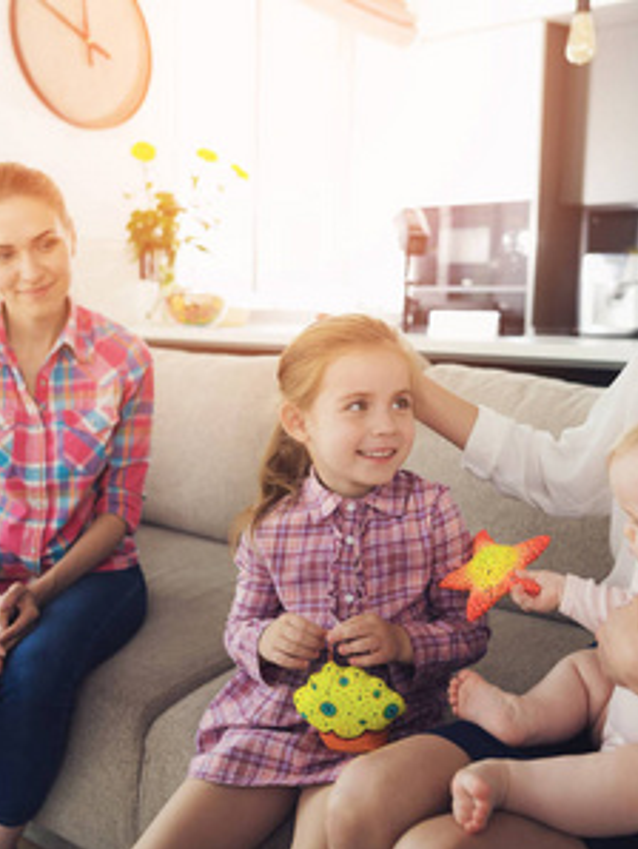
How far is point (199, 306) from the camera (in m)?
3.07
